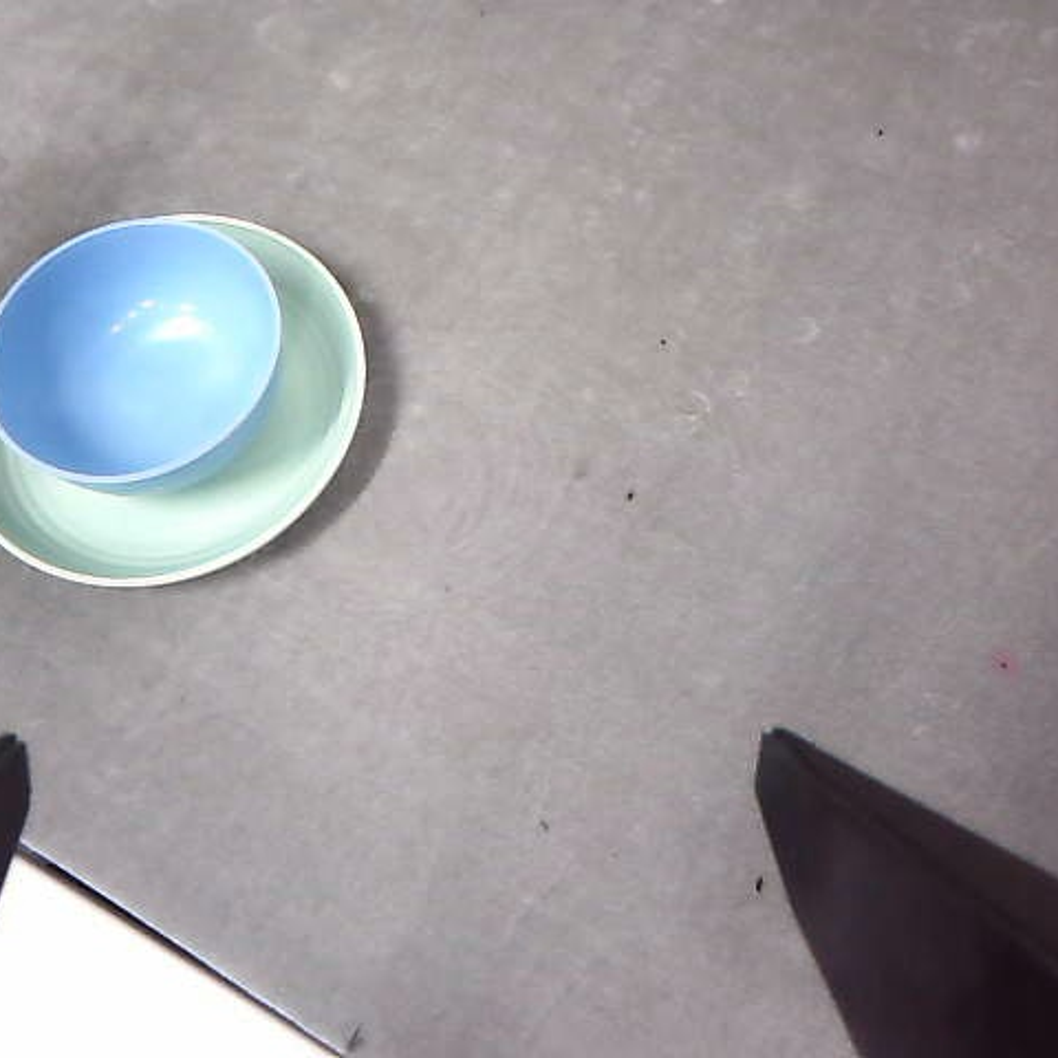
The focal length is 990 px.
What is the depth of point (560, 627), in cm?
42.5
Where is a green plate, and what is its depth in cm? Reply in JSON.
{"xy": [82, 534], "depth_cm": 46.7}
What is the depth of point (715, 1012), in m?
0.364
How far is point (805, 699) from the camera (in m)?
0.402
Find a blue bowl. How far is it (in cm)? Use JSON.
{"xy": [126, 364], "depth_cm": 48.9}
